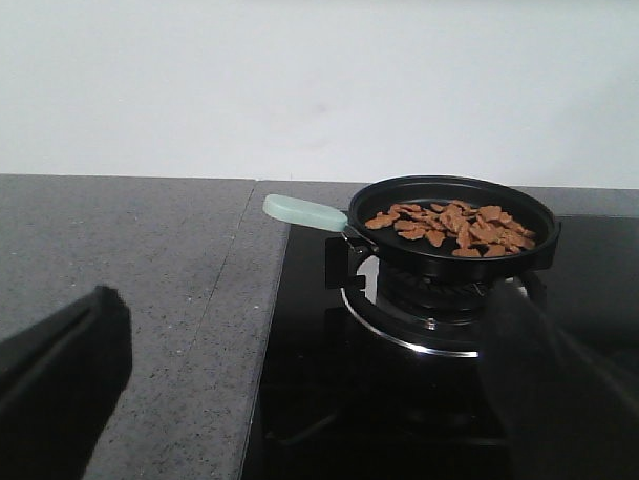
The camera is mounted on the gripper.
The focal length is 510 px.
**Roughly how far is pixel 555,121 from pixel 2,356 in the actual scene (metres)? Digits only.**
0.71

**i need the depth for pixel 558,438
In metres, please. Digits only.**
0.08

**Give me the depth of pixel 2,356. In metres, please. Digits only.**
0.07

**Compute the norm of the vector from pixel 359,209 to pixel 558,438. In metres, please. Digits only.**
0.38

**Quick one: pixel 359,209 or pixel 261,470, which is farther out from the camera?**
pixel 359,209

**Which object has the greater depth, pixel 555,121 or pixel 411,184?**
pixel 555,121

**Need depth of pixel 490,4 from the camera. In metres, please. Digits only.**
0.60

**Find the distance between pixel 411,184 and pixel 490,4. In metres, please. Digits only.**
0.27

